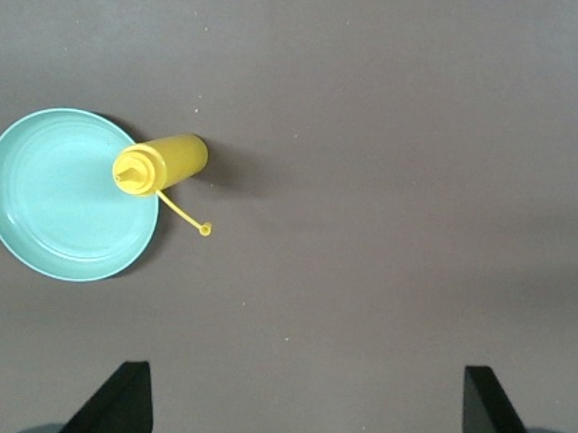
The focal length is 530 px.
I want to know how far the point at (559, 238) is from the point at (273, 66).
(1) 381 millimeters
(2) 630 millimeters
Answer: 1
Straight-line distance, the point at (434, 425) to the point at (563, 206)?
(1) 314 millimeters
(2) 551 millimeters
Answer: 1
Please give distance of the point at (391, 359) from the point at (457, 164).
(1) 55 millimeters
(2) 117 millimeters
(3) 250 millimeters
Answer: 3
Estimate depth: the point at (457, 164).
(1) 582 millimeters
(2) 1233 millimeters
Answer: 1
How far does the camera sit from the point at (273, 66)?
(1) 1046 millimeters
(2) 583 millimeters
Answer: 2
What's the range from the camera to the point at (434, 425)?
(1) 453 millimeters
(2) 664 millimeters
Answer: 2
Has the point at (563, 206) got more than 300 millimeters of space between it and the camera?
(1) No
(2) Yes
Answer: 2
